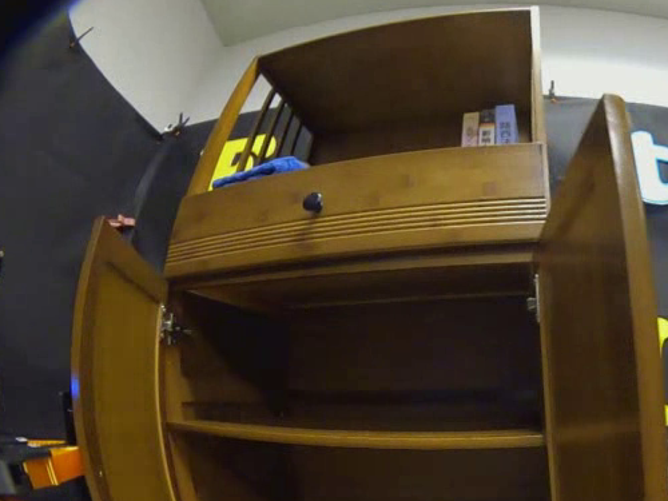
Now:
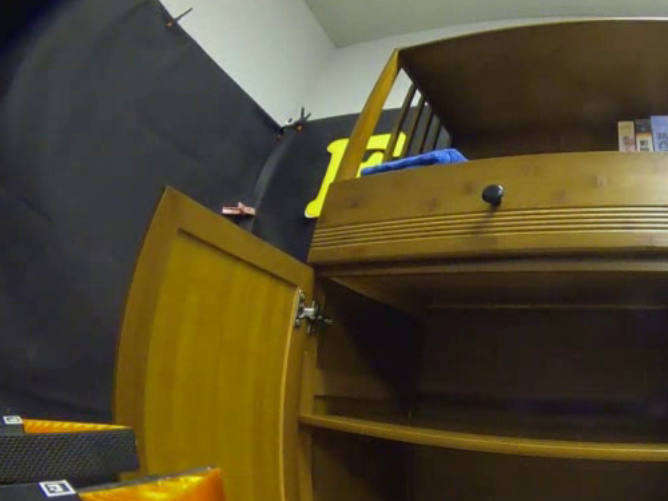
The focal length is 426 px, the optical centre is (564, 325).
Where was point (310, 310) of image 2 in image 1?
[169, 322]
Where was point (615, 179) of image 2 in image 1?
[426, 178]
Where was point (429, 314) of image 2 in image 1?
[290, 315]
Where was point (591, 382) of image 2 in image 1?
[442, 372]
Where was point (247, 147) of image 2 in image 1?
[128, 158]
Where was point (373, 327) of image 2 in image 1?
[234, 333]
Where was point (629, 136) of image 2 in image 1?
[473, 128]
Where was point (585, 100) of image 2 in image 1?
[439, 93]
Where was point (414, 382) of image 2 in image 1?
[282, 383]
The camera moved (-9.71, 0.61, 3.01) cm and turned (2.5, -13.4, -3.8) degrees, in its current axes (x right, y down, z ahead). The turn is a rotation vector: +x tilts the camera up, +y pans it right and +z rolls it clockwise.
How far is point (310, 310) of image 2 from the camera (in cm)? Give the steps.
Match in image 1: (169, 322)
Lens distortion: too large to triangulate
Depth by eye: about 47.0 cm
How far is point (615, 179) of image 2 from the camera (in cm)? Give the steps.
Match in image 1: (426, 178)
Lens distortion: too large to triangulate
Depth by eye: about 46.7 cm
